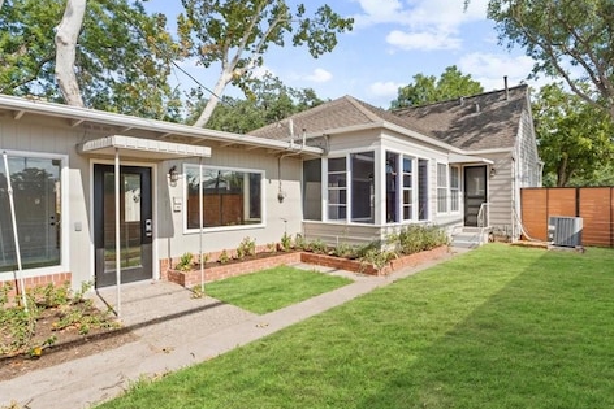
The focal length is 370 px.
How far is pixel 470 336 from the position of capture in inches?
169

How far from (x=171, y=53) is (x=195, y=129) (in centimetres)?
1018

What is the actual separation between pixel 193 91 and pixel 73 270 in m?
12.9

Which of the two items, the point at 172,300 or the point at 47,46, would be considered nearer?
the point at 172,300

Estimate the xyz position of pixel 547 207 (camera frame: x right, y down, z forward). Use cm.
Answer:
(868, 9, 1242)

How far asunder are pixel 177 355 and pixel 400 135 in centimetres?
717

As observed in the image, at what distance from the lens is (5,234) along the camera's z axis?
601cm

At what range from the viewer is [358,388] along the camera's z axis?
3.28 metres

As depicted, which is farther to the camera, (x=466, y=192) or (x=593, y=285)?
(x=466, y=192)

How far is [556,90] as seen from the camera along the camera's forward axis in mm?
22156

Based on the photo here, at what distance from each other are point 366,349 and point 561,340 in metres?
2.30

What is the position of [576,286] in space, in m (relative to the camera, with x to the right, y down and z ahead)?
(5.01, 1.52, 6.35)

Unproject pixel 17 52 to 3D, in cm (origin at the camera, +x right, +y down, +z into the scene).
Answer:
(-1272, -679, 1756)

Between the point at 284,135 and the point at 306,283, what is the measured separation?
219 inches

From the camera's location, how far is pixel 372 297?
616cm

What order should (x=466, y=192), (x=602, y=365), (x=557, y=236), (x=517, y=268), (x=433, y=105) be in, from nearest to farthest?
(x=602, y=365), (x=517, y=268), (x=557, y=236), (x=466, y=192), (x=433, y=105)

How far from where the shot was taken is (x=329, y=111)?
1150 cm

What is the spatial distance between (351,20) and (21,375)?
653 inches

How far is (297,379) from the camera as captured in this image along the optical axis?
3.54m

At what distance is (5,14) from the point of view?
17396mm

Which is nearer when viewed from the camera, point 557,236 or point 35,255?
point 35,255

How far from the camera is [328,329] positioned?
4820mm

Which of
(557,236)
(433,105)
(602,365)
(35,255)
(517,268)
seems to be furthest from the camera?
(433,105)
